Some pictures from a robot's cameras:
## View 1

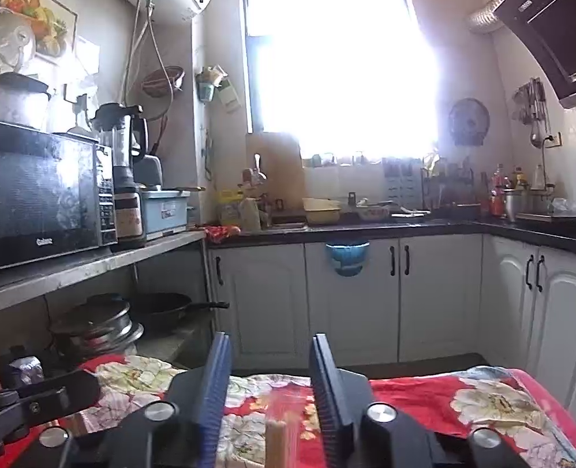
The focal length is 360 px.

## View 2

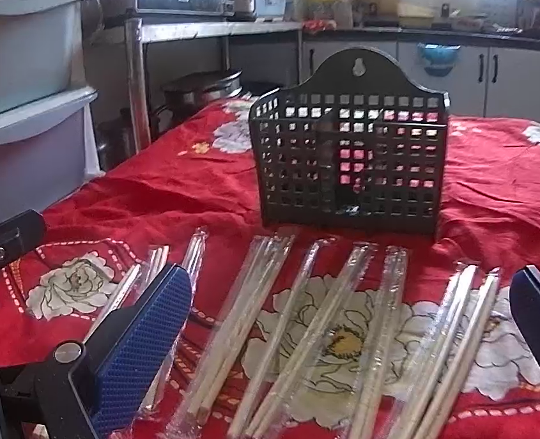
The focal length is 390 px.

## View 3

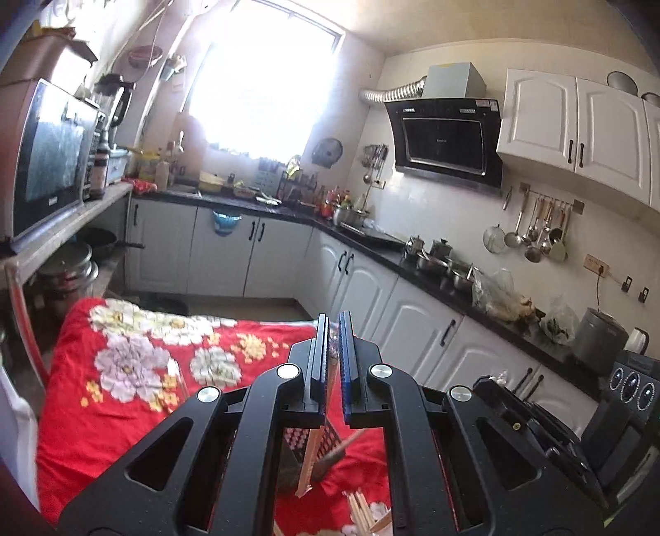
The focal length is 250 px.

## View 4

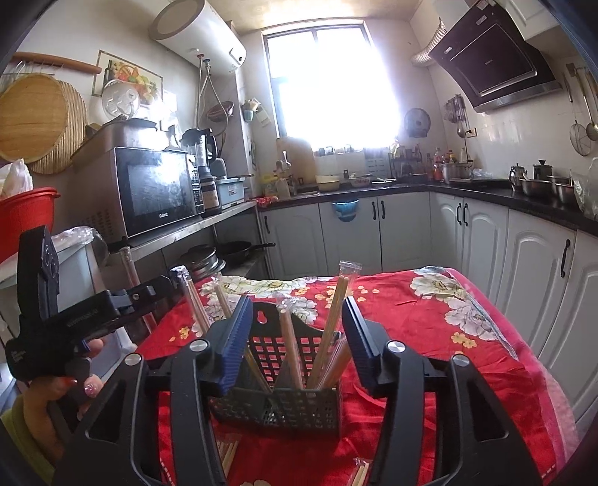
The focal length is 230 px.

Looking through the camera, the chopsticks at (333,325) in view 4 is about 0.23 meters away.
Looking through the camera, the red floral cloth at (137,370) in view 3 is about 0.34 meters away.
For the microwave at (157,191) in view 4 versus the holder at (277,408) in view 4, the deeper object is the microwave.
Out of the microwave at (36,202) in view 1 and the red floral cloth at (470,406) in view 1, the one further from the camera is the microwave.
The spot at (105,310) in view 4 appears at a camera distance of 0.11 meters.
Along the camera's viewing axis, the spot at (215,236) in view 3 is 1.44 meters out.
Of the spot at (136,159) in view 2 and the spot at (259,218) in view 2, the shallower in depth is the spot at (259,218) in view 2.
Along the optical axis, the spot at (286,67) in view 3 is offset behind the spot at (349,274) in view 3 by 0.28 meters.
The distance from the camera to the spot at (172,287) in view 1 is 1.54 meters.
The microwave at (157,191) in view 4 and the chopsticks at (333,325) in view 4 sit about 0.68 meters from each other.
